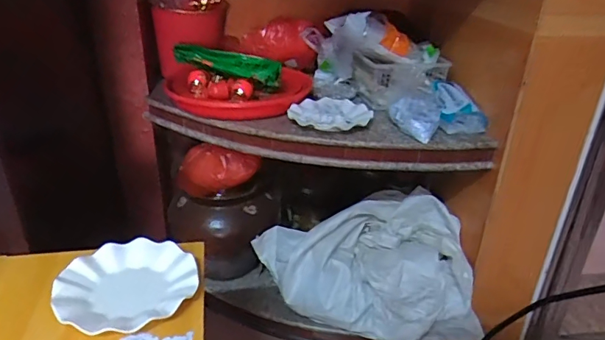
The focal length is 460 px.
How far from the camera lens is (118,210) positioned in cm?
141.7

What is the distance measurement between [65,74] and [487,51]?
104.9 cm

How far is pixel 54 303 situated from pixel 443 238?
82.1cm

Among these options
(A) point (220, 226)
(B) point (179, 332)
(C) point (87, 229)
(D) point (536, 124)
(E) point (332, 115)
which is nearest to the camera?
(B) point (179, 332)

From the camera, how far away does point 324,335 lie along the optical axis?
47.55 inches

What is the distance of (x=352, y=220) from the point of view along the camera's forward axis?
1171 mm

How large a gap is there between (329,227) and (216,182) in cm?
31.1

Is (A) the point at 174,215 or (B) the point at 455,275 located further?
(A) the point at 174,215

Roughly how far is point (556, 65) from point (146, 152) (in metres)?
1.023

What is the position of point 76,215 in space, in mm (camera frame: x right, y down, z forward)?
(-698, 140, 1413)

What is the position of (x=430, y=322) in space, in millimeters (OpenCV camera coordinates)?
(302, 359, 1074)

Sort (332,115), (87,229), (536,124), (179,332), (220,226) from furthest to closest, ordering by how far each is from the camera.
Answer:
(87,229)
(220,226)
(332,115)
(536,124)
(179,332)

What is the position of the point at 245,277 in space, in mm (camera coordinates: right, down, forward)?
(-167, 314, 1340)

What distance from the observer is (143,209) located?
1.411 m

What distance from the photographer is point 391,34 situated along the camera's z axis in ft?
3.407

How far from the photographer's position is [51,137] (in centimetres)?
129.8

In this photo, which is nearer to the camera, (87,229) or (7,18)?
(7,18)

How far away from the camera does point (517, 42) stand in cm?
103.2

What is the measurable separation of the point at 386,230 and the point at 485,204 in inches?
10.34

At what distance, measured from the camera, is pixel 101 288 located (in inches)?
25.54

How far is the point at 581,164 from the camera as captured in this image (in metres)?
1.004

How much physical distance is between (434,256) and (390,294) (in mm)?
144

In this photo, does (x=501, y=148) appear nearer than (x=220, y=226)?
Yes
